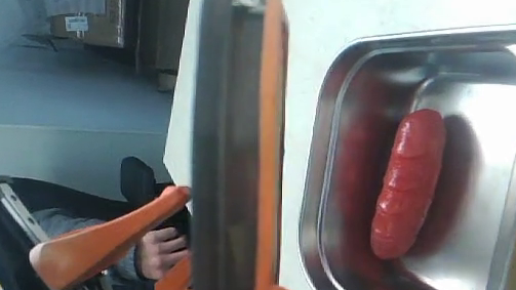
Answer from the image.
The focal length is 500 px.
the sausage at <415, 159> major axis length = 9.0 centimetres
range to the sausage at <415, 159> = 28.2 centimetres
